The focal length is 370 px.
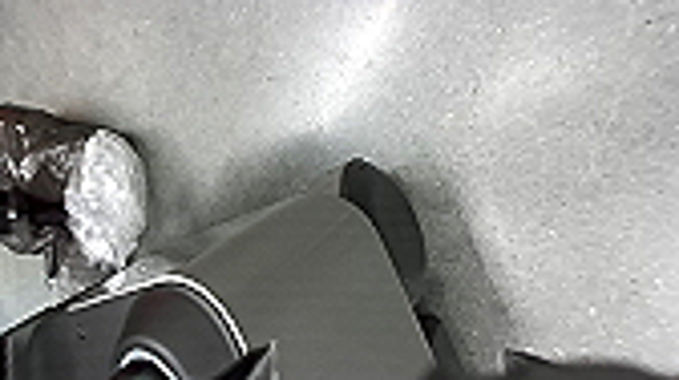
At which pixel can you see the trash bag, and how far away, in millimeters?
[38, 143], 564 millimeters

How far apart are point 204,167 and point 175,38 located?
187 mm

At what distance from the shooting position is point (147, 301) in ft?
0.574

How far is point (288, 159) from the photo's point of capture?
17.99 inches

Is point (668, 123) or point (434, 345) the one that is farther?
point (434, 345)

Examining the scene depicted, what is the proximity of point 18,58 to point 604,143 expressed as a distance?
0.984m

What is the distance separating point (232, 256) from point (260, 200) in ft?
1.026

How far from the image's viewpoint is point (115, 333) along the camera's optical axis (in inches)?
7.86

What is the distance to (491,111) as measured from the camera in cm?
34.1

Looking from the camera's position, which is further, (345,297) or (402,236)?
(402,236)

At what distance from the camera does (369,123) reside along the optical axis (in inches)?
15.75

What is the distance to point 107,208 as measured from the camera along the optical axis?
0.542 metres

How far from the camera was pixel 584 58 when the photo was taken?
30.3cm

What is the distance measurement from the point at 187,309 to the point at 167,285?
0.063ft

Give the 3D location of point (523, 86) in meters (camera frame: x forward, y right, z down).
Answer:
(0.327, 0.166, -0.093)

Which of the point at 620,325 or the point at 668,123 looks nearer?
the point at 668,123

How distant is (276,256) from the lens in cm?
18.7

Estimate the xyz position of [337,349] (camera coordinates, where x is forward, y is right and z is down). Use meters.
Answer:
(0.181, 0.000, 0.079)
